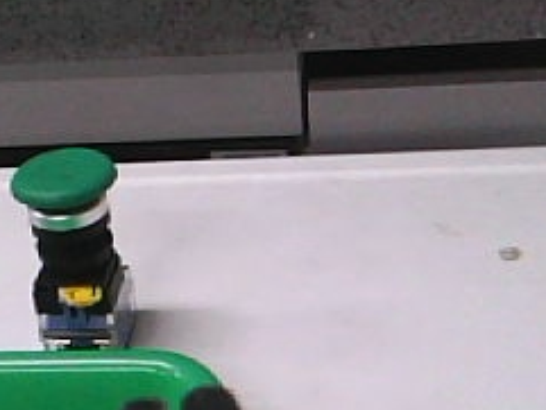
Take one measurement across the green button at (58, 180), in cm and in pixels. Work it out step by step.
Actual size ≈ 3.7 cm
Endpoints: (12, 180), (114, 180)
Size in pixels = 114 − 12 = 102 px
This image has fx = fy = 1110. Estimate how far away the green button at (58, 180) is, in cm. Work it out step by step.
Depth = focal length × actual size / size in pixels = 1110 × 3.7 / 102 = 40.3 cm
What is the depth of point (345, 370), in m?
0.406
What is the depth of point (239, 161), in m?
0.559
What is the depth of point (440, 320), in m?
0.425
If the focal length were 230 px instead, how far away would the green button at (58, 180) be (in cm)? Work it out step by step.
Depth = focal length × actual size / size in pixels = 230 × 3.7 / 102 = 8.3 cm
